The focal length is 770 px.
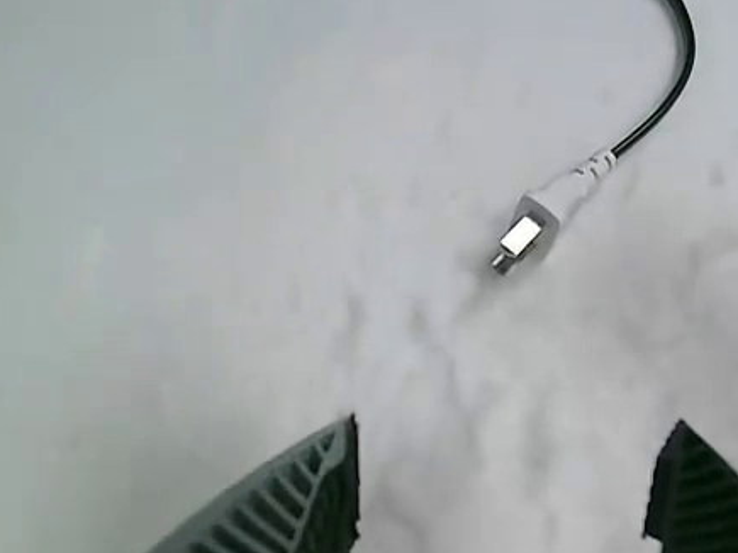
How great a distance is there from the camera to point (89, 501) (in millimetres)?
198

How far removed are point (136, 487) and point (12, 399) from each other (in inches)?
1.98

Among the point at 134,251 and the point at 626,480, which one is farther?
the point at 134,251

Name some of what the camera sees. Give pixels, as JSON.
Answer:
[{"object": "short curved black cord", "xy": [689, 48]}]

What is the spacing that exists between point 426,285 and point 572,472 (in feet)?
0.203

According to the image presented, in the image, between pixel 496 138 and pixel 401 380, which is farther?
pixel 496 138

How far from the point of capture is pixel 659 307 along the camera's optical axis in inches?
7.41

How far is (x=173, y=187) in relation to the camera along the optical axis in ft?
0.805

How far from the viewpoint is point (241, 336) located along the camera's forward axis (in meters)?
0.213

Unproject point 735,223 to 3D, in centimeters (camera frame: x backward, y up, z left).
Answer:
(-19.4, 1.4, -9.3)

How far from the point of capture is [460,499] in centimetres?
17.7

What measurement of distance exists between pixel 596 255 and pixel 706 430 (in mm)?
52

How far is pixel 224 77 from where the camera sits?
265 millimetres

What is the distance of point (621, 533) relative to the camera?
0.165m

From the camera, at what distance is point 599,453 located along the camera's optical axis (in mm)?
174

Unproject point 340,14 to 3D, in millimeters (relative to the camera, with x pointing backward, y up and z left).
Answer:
(-267, 90, 10)

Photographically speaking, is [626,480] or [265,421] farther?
[265,421]

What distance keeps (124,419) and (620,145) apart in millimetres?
154
